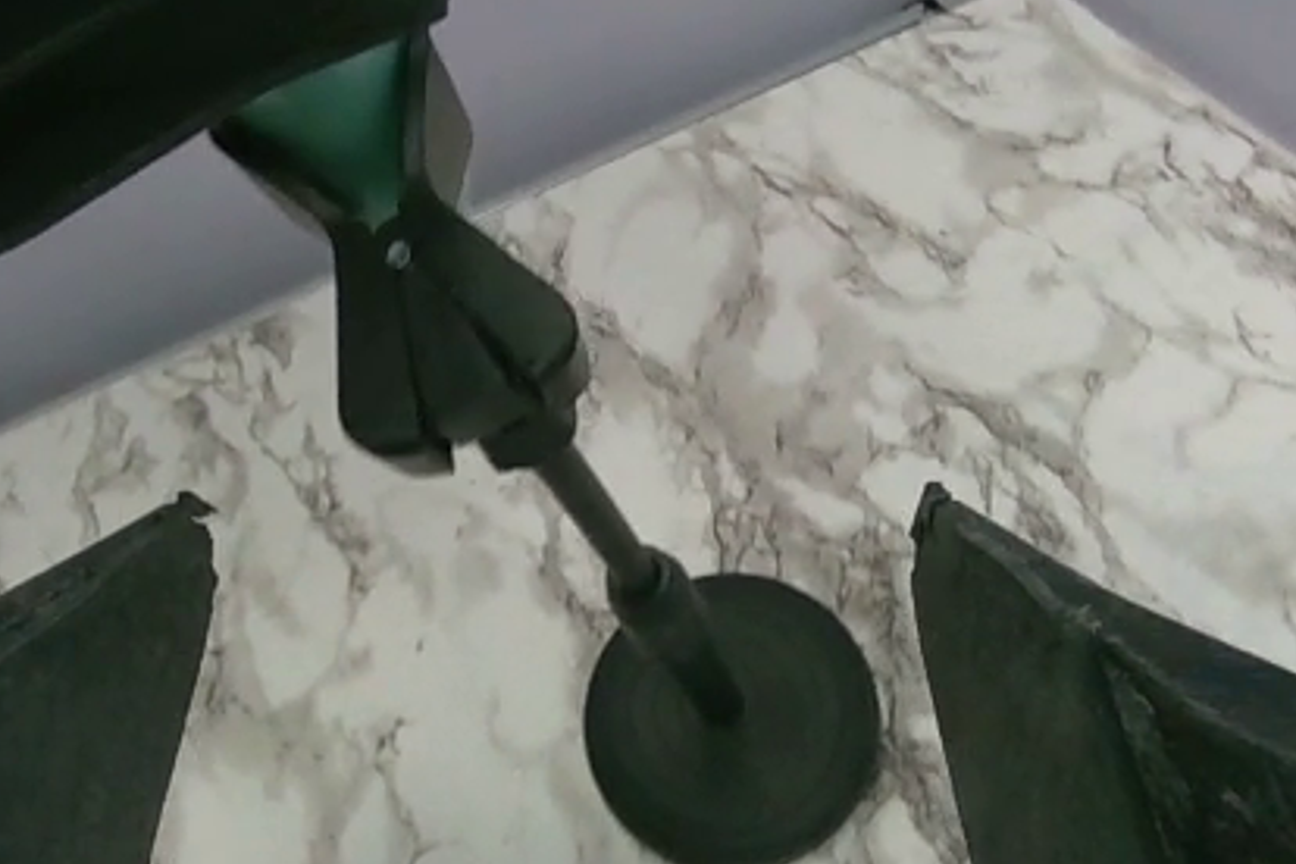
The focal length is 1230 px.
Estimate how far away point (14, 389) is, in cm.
67.1
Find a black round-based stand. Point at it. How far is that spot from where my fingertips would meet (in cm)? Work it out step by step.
Where the fingertips would meet: pixel (559, 532), depth ~ 14.9 cm
Black round-based stand: pixel (730, 799), depth ~ 43.6 cm
Forward = object depth - fingertip depth = 43.6 - 14.9 = 28.7 cm
Right of the fingertips ~ 4.9 cm
Down from the fingertips ~ 13.3 cm
Distance = sqrt(forward**2 + right**2 + down**2) = sqrt(28.7**2 + 4.9**2 + 13.3**2) = 32.0 cm
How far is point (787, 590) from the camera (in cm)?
48.4
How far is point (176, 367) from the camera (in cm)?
63.0
